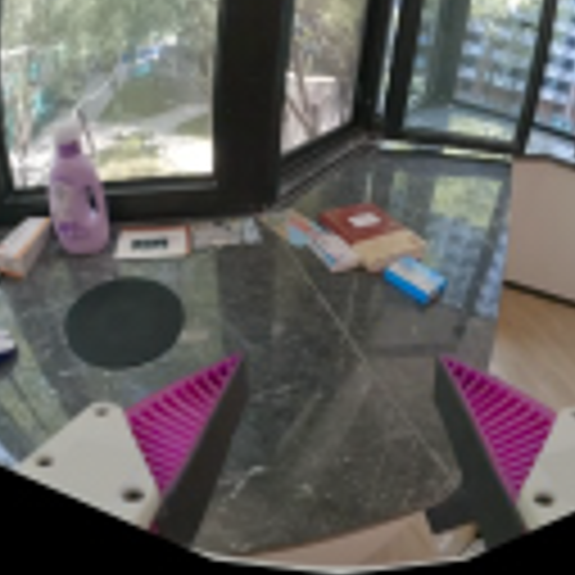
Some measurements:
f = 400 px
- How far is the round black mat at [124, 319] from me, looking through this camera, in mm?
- 633 mm
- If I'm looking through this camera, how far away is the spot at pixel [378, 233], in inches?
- 33.0 in
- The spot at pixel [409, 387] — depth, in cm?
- 55.8 cm
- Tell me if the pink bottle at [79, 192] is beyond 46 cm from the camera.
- yes
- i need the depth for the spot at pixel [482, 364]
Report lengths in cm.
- 58.5 cm
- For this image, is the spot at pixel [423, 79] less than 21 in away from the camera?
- no
